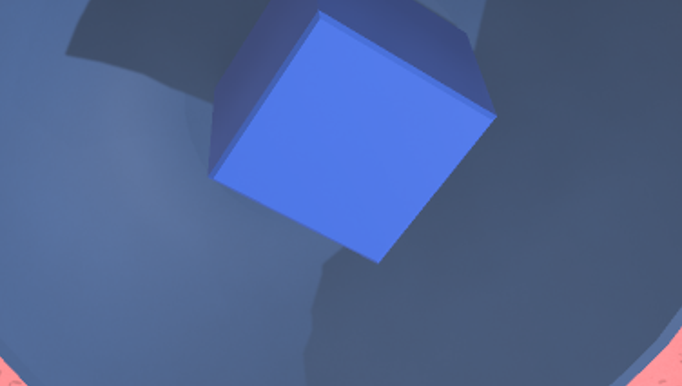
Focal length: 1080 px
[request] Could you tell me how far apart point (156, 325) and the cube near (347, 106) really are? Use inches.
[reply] about 3.1 in
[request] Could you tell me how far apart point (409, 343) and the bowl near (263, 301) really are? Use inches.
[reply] about 1.4 in
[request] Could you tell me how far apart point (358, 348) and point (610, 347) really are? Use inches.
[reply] about 2.3 in
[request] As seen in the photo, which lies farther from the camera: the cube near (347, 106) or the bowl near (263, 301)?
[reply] the bowl
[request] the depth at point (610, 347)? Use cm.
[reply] about 22.7 cm
